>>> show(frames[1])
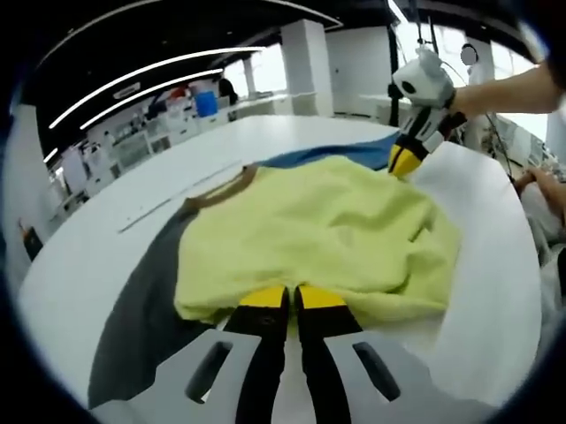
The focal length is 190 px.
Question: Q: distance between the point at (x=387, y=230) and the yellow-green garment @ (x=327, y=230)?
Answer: 59 mm

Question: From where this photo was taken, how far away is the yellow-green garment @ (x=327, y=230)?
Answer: 172 mm

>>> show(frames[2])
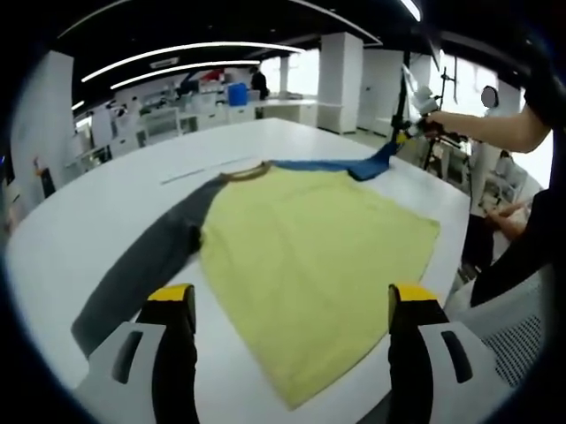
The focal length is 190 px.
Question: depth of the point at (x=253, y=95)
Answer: 3452 mm

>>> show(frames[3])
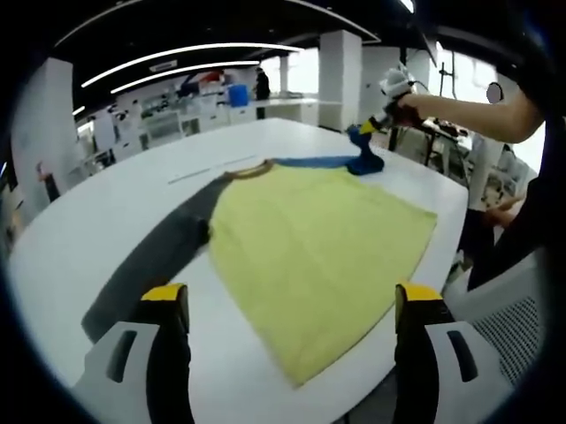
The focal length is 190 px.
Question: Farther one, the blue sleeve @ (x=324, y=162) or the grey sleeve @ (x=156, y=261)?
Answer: the blue sleeve

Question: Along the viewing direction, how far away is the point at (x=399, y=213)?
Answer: 321 mm

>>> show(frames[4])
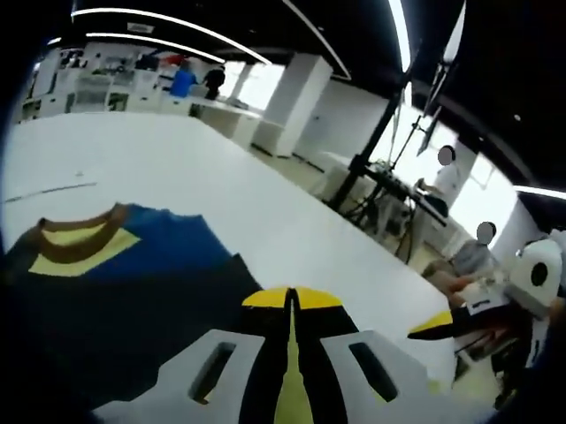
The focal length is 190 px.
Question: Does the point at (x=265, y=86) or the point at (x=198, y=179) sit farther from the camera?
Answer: the point at (x=265, y=86)

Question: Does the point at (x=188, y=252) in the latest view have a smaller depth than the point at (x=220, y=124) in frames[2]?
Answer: yep

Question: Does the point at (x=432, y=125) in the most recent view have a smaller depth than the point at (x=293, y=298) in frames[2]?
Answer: nope

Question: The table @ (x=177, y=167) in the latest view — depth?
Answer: 302 mm

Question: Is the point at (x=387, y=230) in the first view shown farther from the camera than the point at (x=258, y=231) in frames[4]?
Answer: nope

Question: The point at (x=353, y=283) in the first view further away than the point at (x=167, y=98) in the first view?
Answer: nope

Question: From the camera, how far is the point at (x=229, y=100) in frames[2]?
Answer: 2277 mm

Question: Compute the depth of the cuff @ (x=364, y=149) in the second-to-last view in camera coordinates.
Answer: 464 mm

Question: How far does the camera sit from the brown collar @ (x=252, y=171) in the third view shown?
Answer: 451 mm

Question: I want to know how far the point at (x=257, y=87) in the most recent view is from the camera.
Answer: 4725 mm

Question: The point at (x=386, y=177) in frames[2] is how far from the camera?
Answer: 459 mm

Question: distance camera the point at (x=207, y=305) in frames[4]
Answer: 125 mm

